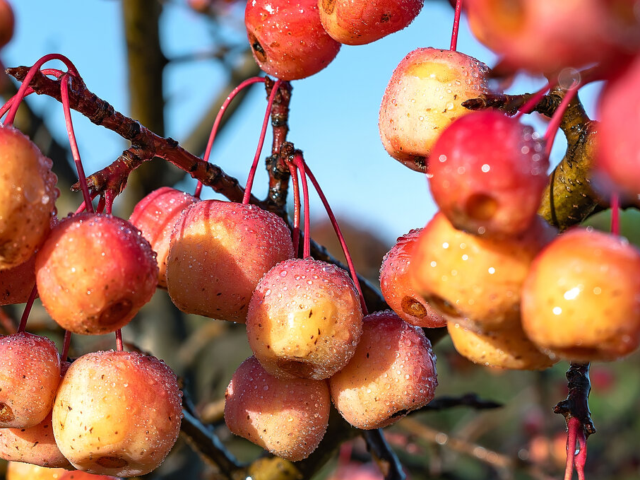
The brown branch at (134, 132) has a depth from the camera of 22.6 cm.
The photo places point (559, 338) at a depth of 17.3 cm.
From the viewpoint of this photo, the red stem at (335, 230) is 24.8 cm away.
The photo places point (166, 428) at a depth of 22.0 cm.
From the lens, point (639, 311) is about 17.1 cm away.
